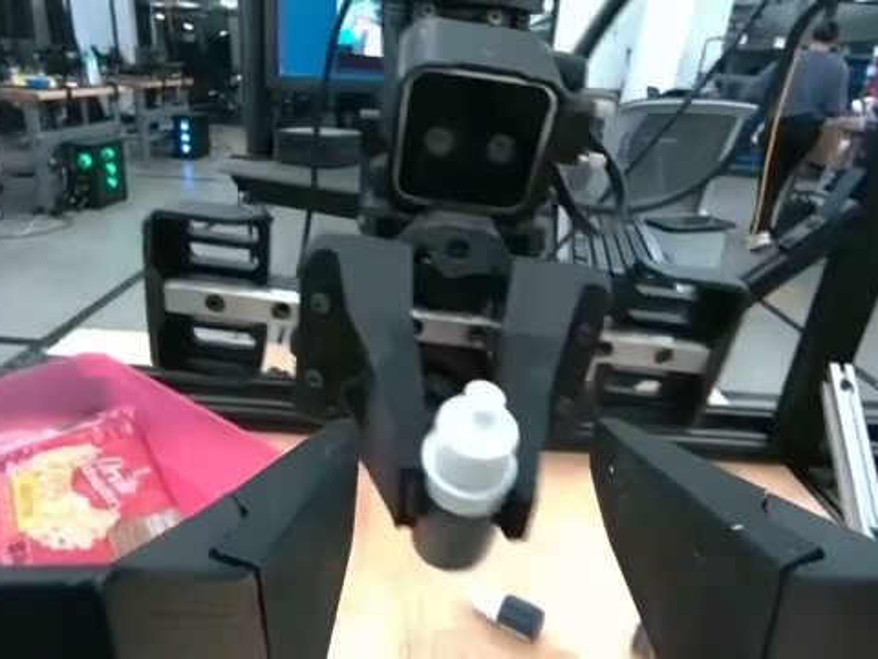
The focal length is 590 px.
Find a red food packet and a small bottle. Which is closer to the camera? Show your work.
Red food packet: at (81, 506), depth ≈ 37.8 cm
Small bottle: at (472, 440), depth ≈ 10.6 cm
Comparison: 10.6 < 37.8
Closer to the camera: small bottle
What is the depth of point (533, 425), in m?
0.13
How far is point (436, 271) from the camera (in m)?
0.18
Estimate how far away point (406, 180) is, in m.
0.18
